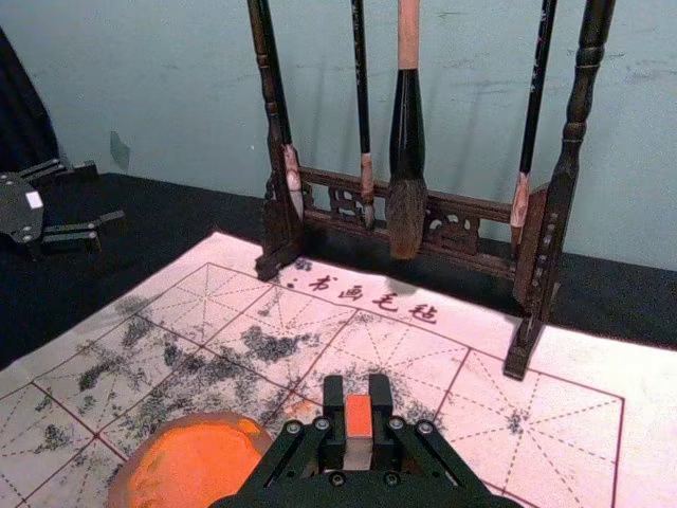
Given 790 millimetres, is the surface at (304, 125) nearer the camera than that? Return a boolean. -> True
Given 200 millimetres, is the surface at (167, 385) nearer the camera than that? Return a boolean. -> False
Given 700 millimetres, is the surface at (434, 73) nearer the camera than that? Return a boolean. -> True
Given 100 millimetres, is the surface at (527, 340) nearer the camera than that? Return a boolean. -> False
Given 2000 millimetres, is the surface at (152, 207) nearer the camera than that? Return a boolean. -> True
